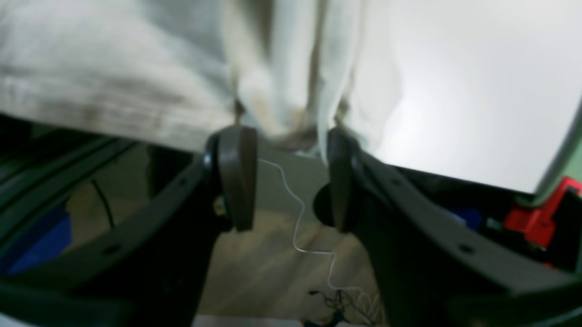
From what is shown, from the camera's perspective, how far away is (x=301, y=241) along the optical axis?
3.129 ft

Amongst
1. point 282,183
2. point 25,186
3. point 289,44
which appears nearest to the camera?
point 289,44

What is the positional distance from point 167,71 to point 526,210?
26.0 cm

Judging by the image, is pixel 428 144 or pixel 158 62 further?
pixel 428 144

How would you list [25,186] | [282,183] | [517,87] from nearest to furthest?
[517,87]
[25,186]
[282,183]

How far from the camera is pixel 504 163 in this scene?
0.169 metres

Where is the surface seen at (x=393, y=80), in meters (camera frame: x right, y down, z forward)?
(0.054, -0.044, 0.131)

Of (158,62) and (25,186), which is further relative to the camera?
(25,186)

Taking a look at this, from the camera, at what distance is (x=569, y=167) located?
174 mm

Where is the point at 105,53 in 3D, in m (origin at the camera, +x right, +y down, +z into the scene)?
(-0.073, -0.043, 0.097)

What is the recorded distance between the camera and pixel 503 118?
0.508 feet

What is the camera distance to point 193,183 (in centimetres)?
8.0

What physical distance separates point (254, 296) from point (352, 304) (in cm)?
42.4

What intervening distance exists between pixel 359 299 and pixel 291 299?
29.9cm

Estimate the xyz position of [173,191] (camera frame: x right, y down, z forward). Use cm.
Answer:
(-3.6, 0.8, 7.7)

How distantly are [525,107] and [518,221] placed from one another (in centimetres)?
9.5

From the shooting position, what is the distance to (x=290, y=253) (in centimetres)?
96.4

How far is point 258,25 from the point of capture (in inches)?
3.97

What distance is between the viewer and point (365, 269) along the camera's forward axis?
1032mm

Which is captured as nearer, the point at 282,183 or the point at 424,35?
the point at 424,35

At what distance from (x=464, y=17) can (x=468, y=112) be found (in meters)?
0.053

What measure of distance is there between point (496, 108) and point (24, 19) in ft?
0.770

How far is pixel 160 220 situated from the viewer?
6.5 cm
